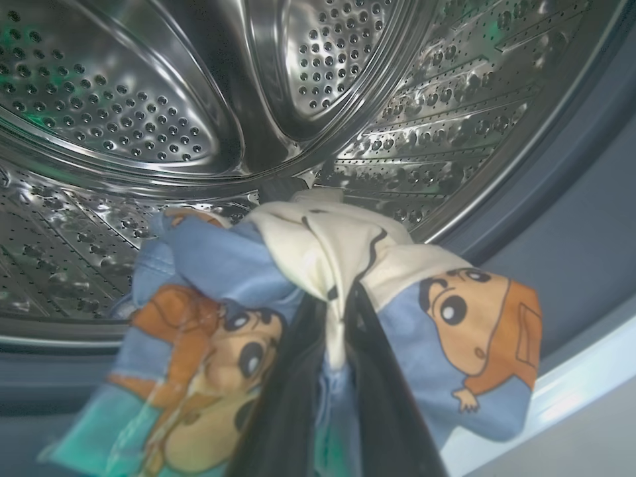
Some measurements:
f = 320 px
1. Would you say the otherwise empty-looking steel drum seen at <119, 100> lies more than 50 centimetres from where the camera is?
No.
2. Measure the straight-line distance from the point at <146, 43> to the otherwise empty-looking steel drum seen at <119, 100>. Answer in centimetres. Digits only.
6.9
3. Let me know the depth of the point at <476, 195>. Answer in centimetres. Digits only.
16.9
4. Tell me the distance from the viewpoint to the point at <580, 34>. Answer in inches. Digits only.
5.2
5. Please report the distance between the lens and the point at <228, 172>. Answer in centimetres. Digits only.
43.4
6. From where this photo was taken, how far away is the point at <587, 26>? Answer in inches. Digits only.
5.0
